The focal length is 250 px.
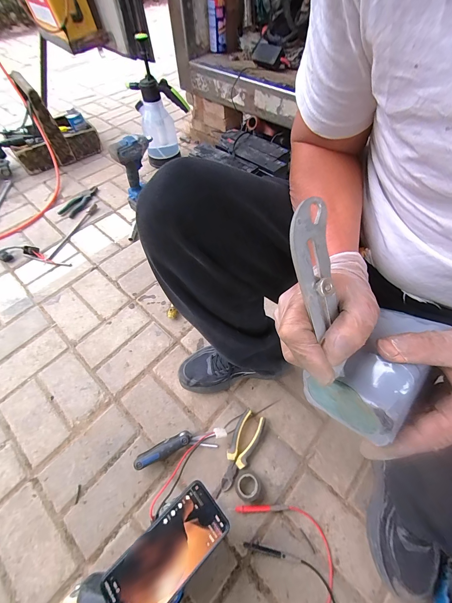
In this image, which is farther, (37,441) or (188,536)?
(37,441)

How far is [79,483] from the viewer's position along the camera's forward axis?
524 millimetres

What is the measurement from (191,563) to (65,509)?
313 mm

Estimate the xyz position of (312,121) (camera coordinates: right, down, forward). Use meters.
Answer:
(0.095, -0.199, 0.278)

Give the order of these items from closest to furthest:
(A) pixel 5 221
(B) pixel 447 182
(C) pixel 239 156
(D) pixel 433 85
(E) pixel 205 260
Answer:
(D) pixel 433 85
(B) pixel 447 182
(E) pixel 205 260
(C) pixel 239 156
(A) pixel 5 221

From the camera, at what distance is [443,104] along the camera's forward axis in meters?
0.160

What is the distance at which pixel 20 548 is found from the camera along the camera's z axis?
473 mm

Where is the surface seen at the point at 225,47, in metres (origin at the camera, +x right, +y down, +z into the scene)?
(0.000, -0.993, 0.987)

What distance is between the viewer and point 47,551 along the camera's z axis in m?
0.469

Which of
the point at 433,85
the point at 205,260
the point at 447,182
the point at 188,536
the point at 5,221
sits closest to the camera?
the point at 433,85

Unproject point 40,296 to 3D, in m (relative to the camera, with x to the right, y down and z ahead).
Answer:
(-0.560, -0.014, 0.774)

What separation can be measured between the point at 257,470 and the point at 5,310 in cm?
81.0

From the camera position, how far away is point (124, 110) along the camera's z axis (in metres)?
1.407

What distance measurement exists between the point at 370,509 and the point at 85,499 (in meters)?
0.546

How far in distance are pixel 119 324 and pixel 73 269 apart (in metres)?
0.279

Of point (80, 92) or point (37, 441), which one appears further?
point (80, 92)

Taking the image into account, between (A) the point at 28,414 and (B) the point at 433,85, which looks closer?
(B) the point at 433,85

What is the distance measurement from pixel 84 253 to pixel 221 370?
2.109ft

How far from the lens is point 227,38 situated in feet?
3.178

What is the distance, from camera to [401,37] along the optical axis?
154 mm

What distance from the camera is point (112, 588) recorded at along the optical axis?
1.085 feet

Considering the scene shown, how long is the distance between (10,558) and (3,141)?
1371 millimetres

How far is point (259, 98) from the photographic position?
0.881 meters
